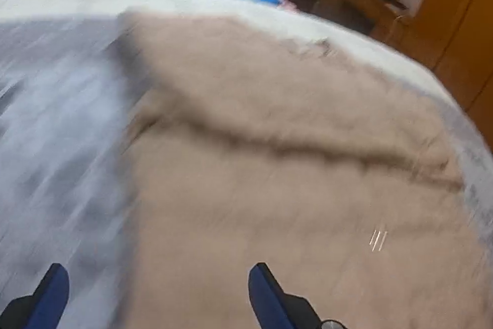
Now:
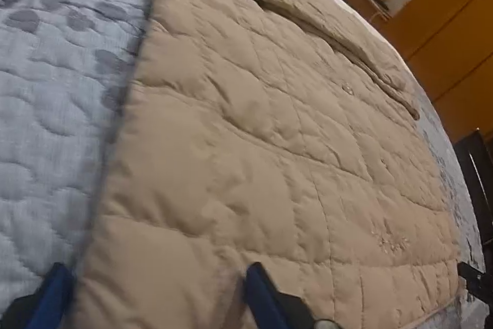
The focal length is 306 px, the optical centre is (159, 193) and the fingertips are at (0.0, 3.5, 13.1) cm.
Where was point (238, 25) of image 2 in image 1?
[240, 208]
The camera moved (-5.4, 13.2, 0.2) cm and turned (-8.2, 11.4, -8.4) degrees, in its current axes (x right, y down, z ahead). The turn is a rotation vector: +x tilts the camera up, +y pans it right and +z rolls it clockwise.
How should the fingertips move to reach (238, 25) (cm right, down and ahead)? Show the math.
In image 1: (240, 208)
Lens distortion: too large to triangulate
Estimated depth: about 22.9 cm
Right of the camera: about 6.8 cm
Down from the camera: about -14.5 cm
Offset = (right, down, depth) - fingertips = (6.8, -14.5, 22.9) - (0.0, 3.5, 13.1) = (6.8, -18.0, 9.8) cm
Would the fingertips close on that exact spot? no
